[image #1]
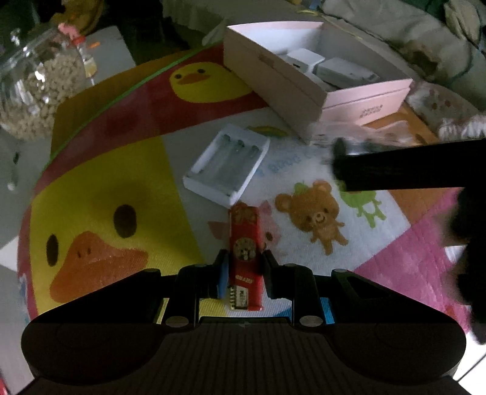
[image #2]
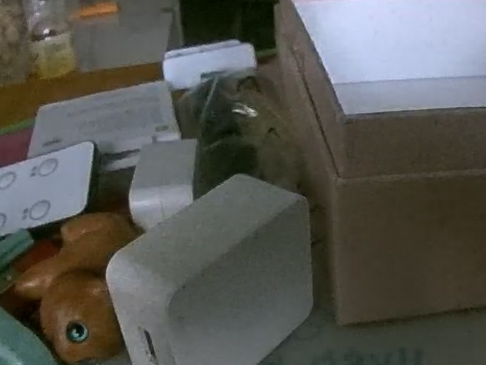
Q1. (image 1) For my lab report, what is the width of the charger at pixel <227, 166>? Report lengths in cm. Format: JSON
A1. {"result_cm": 4.9}

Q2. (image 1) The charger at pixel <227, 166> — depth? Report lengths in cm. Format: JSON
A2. {"result_cm": 19.6}

